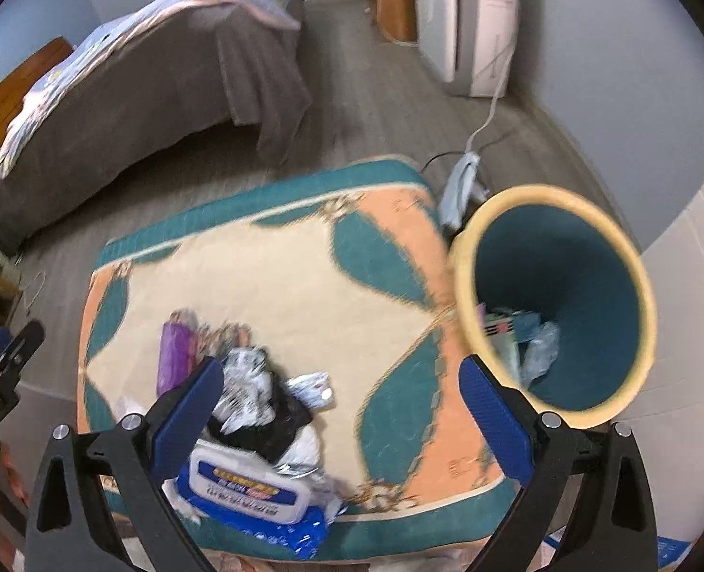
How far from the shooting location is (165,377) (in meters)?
0.240

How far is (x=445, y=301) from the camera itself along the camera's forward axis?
0.852ft

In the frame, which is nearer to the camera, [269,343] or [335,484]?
[335,484]

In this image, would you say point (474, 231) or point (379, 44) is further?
point (379, 44)

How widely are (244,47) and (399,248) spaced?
22.72 inches

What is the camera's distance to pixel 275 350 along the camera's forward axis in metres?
0.270

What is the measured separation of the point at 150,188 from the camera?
0.777 m

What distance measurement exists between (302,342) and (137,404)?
215 mm

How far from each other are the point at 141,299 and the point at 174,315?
0.234ft

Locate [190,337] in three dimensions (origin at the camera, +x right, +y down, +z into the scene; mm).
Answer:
(-174, 57, 278)

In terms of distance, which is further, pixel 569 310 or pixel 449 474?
pixel 569 310

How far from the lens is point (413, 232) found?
0.297 m

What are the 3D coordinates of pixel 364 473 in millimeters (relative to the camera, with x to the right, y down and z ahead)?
(12, 154, 205)

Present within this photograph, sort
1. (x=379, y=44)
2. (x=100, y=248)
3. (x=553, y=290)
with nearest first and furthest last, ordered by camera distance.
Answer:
(x=553, y=290) < (x=100, y=248) < (x=379, y=44)

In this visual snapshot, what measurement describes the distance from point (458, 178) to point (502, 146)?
295 mm

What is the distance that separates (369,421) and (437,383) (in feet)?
0.214

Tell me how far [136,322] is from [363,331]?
0.957 feet

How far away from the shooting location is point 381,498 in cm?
19.1

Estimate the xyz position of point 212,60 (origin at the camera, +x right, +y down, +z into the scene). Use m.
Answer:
(-0.306, -0.505, 0.452)

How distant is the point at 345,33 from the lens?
4.028 feet

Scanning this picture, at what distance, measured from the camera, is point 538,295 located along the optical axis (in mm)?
402

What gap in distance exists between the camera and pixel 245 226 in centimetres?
32.9

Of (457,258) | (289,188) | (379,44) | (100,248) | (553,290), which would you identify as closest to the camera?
(457,258)
